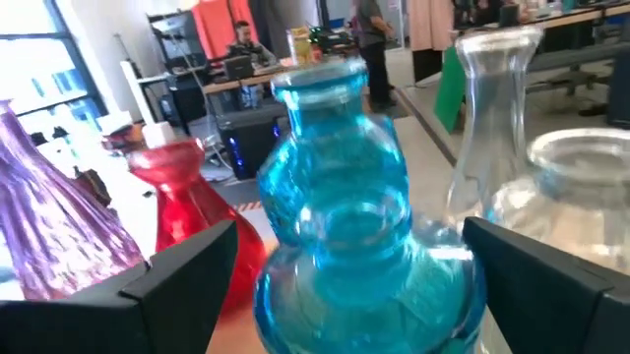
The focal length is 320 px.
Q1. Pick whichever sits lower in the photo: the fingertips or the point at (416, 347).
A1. The point at (416, 347).

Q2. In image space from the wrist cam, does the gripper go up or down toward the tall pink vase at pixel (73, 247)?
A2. down

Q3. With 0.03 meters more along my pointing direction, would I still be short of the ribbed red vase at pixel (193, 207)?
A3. Yep.

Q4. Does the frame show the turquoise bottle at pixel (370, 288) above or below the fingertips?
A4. Below.

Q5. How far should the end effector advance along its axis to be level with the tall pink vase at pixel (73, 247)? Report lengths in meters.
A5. 0.072

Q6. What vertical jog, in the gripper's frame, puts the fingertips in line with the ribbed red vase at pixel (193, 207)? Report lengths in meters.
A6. down by 0.022

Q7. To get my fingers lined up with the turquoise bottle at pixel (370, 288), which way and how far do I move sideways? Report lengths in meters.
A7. right by 0.002

